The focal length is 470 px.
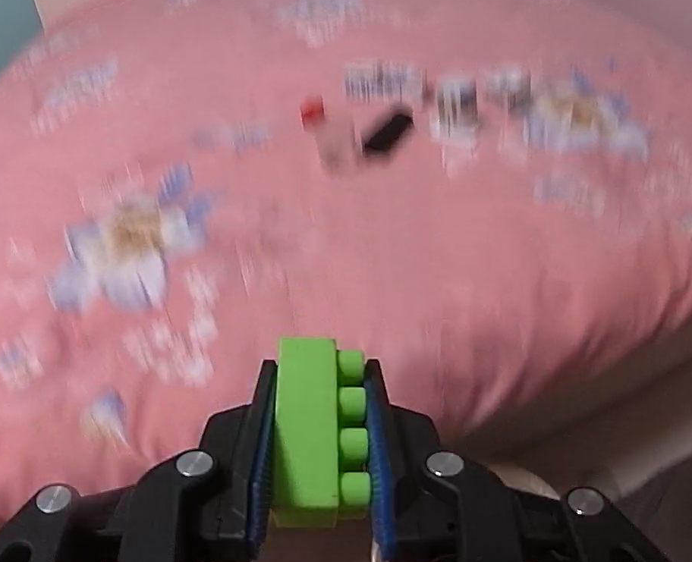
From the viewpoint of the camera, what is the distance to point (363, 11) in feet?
3.014

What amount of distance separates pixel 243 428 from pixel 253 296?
326 mm

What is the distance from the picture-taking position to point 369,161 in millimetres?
544

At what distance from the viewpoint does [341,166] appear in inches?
21.34

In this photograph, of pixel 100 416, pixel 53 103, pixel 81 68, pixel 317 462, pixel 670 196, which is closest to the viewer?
pixel 317 462

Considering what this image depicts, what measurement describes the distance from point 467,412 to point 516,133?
359 mm

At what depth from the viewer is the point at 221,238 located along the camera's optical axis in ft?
1.565

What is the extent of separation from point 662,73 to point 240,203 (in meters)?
0.746

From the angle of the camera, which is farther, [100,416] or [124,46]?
[124,46]

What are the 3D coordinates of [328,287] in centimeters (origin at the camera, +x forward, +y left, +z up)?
(40.7, 1.5, -0.5)

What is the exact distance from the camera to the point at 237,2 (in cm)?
113.5

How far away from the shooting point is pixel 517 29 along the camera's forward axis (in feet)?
2.520

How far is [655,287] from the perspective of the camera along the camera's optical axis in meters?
0.371

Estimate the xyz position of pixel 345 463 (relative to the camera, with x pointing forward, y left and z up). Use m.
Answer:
(0.096, 0.000, -0.040)

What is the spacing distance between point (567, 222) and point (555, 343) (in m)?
0.125

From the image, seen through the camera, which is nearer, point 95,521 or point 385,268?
point 95,521

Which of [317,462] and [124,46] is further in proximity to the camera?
[124,46]

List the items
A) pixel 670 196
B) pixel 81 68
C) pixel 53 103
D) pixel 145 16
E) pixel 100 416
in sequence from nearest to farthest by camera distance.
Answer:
pixel 100 416, pixel 670 196, pixel 53 103, pixel 81 68, pixel 145 16

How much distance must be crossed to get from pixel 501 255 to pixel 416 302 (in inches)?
3.68

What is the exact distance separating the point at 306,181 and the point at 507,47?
48.7 cm

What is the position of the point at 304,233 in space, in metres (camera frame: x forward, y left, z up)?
(0.469, 0.042, 0.048)

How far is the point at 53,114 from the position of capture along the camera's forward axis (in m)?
0.832

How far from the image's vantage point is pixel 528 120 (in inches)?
21.78
